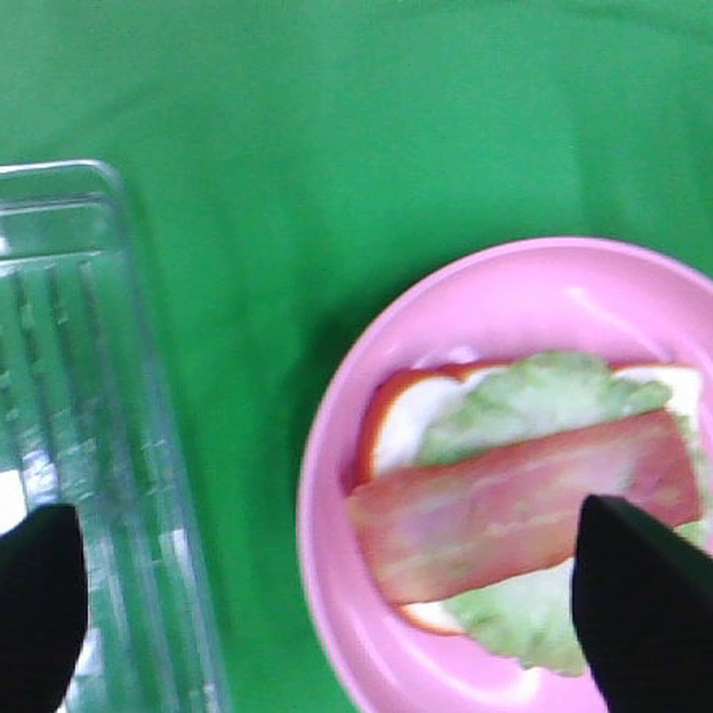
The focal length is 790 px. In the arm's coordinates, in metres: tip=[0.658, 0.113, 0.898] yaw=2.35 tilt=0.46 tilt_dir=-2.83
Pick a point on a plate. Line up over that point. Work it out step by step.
Plate: pixel (450, 704)
Going straight down, the gripper lands at: (216, 454)
Gap right in the image ≈ 0.085 m
Gap up in the image ≈ -0.088 m
Image right, in the arm's axes = (cos(yaw), sin(yaw)) = (cos(2.35), sin(2.35)) = (-0.703, 0.711)
Image up, in the arm's axes = (-sin(yaw), cos(yaw)) = (-0.711, -0.703)
Move = gap right * image right + gap up * image up = 0.085 * (-0.703, 0.711) + (-0.088) * (-0.711, -0.703) = (0.003, 0.122) m
Goal = tip + move = (0.658, 0.113) + (0.003, 0.122) = (0.661, 0.235) m
Length of the move = sqrt(0.003^2 + 0.122^2) = 0.122 m
Already lined up (within 0.02 m)? 0.122 >= 0.02, so no
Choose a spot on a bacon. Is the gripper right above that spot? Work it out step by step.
Bacon: pixel (443, 531)
Going straight down, the gripper lands at: (216, 454)
Gap right in the image ≈ 0.072 m
Gap up in the image ≈ -0.022 m
Image right, in the arm's axes = (cos(yaw), sin(yaw)) = (cos(2.35), sin(2.35)) = (-0.703, 0.711)
Image up, in the arm's axes = (-sin(yaw), cos(yaw)) = (-0.711, -0.703)
Move = gap right * image right + gap up * image up = 0.072 * (-0.703, 0.711) + (-0.022) * (-0.711, -0.703) = (-0.035, 0.067) m
Goal = tip + move = (0.658, 0.113) + (-0.035, 0.067) = (0.623, 0.180) m
Length of the move = sqrt((-0.035)^2 + 0.067^2) = 0.076 m
Lined up (within 0.02 m)? 0.076 >= 0.02, so no
